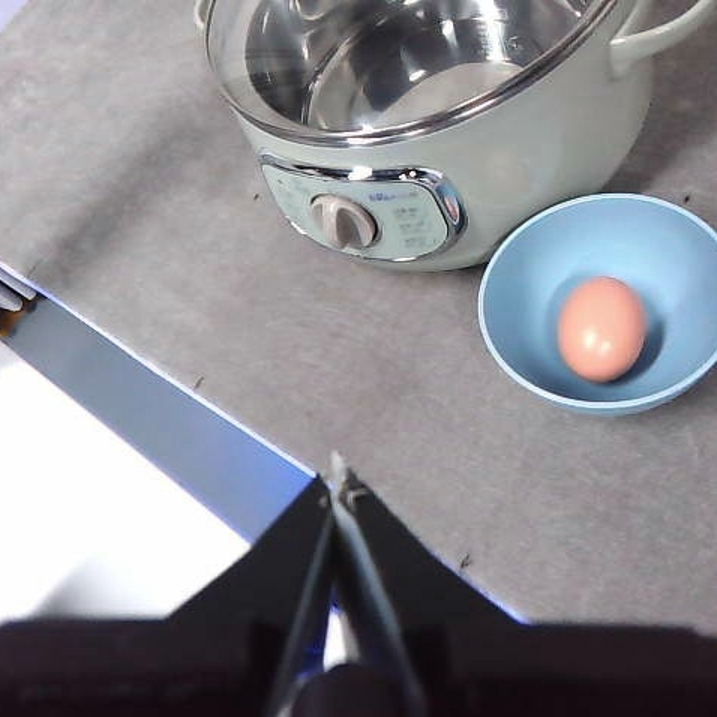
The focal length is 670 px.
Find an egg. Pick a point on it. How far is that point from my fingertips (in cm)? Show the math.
Where the fingertips would meet: at (336, 488), depth ≈ 13.4 cm
Egg: at (599, 327), depth ≈ 34.5 cm
Ahead = object depth − fingertip depth = 34.5 − 13.4 = 21.1 cm
Right of the fingertips ≈ 13.3 cm
Down from the fingertips ≈ -4.1 cm
Distance = √(ahead² + right² + down²) = √(21.1² + 13.3² + (-4.1)²) = 25.3 cm
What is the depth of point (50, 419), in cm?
51.1
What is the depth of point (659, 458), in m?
0.348
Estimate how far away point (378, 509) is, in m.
0.113
